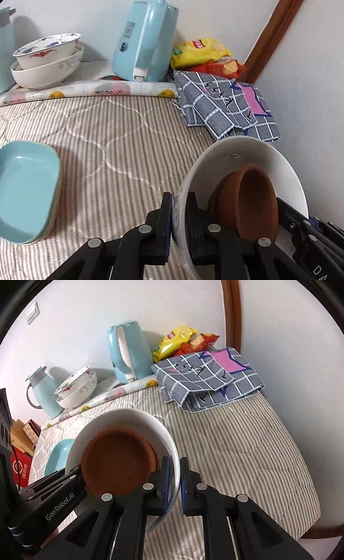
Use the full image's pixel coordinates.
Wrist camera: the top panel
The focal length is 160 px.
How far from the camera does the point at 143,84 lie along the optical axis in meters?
0.339

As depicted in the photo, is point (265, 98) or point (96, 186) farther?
point (265, 98)

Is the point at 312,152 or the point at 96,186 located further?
the point at 312,152

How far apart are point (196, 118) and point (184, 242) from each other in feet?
0.931

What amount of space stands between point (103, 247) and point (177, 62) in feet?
1.434

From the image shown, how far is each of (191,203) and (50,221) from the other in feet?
0.542

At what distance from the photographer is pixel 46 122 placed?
0.800 ft

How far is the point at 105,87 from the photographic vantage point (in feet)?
1.019

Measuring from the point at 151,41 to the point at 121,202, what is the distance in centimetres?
26.7

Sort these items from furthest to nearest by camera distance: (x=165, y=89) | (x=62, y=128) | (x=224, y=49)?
(x=224, y=49), (x=165, y=89), (x=62, y=128)

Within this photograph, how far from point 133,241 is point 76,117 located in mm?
280

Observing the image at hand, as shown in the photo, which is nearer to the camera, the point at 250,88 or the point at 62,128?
the point at 62,128

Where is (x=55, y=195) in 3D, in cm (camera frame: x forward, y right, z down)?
(14.7, -13.7, 5.9)

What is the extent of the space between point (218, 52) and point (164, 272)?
50.2cm

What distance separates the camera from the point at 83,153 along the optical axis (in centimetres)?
23.3

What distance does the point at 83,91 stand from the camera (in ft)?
0.971

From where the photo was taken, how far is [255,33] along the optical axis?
1.531 ft

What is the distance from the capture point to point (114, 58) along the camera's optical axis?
353 millimetres

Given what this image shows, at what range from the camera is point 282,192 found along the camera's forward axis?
122mm

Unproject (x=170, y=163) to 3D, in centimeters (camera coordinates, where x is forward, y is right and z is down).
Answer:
(26.6, -0.2, 3.9)

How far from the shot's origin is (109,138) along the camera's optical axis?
26.5 centimetres

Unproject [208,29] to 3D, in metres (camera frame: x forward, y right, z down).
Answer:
(0.444, 0.113, -0.367)

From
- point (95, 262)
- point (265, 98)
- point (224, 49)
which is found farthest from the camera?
point (265, 98)
